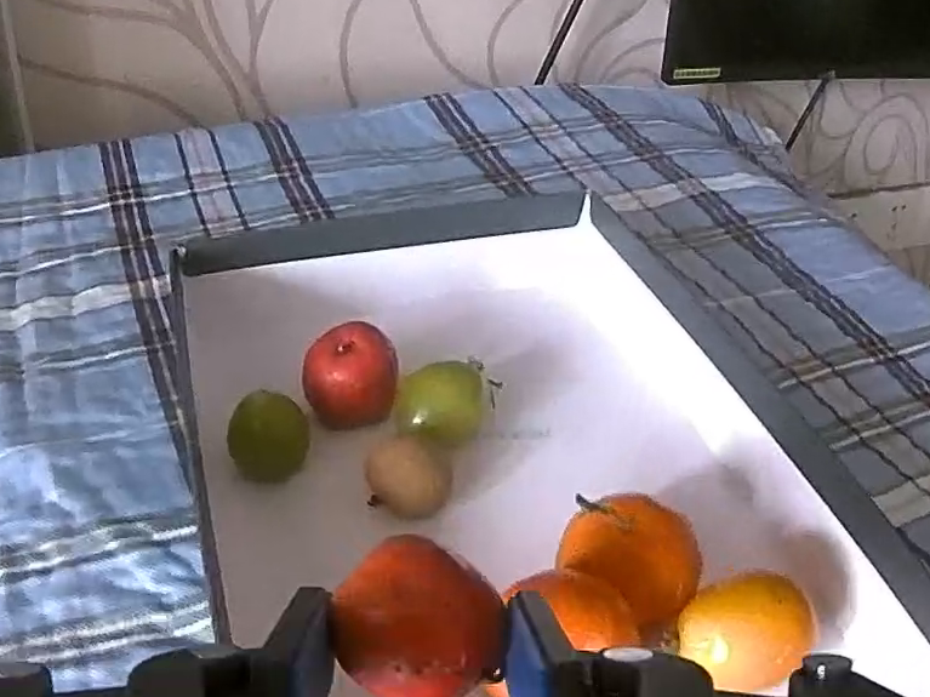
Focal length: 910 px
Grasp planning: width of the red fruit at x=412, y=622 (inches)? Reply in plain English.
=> roughly 1.1 inches
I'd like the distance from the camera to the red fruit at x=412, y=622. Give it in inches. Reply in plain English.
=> Around 5.5 inches.
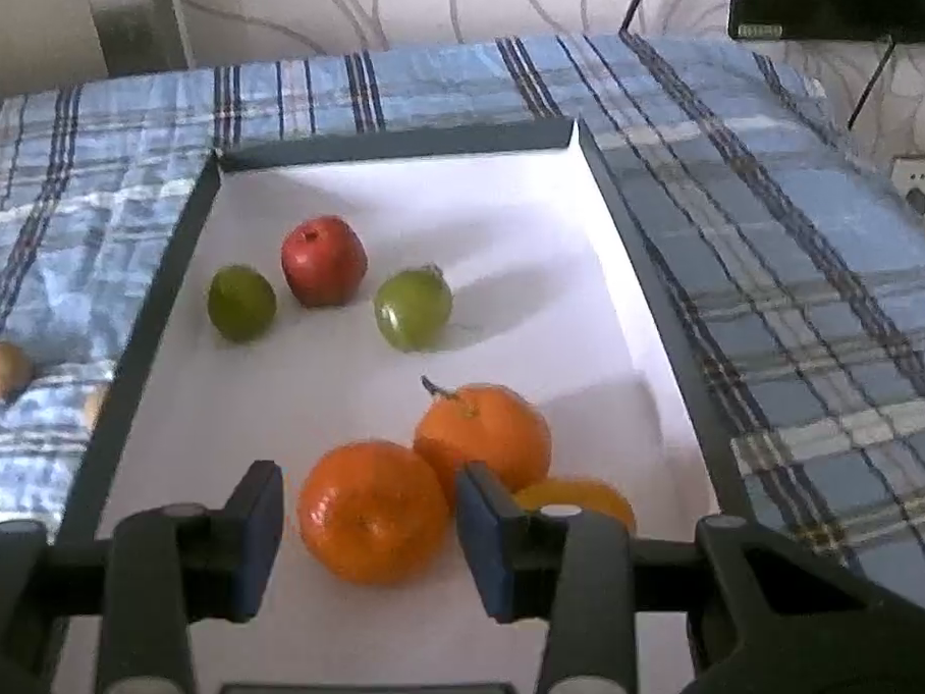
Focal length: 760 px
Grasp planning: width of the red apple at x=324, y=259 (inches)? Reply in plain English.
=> roughly 1.3 inches
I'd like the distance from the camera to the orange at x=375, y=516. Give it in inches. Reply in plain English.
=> Around 7.4 inches.
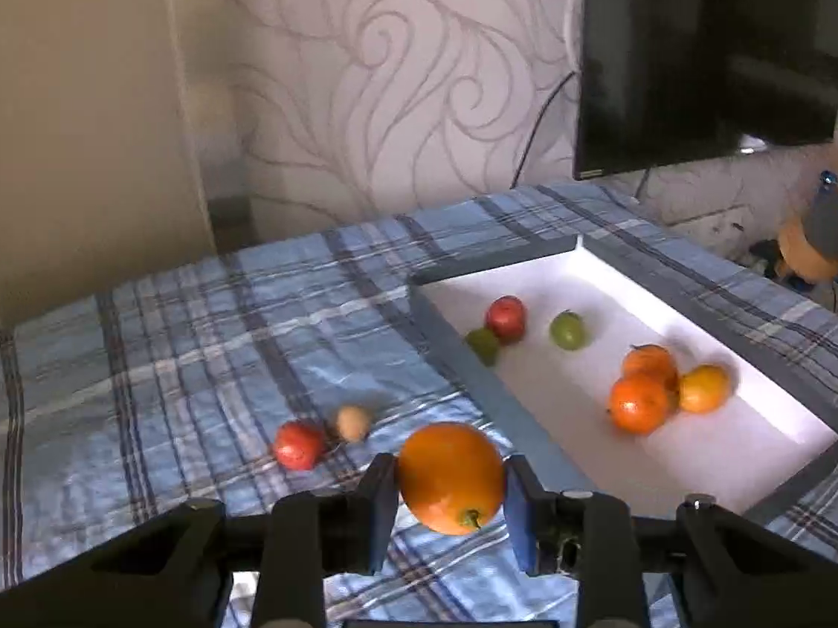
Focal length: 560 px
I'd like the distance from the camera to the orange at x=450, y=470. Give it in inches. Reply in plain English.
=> Around 5.4 inches.
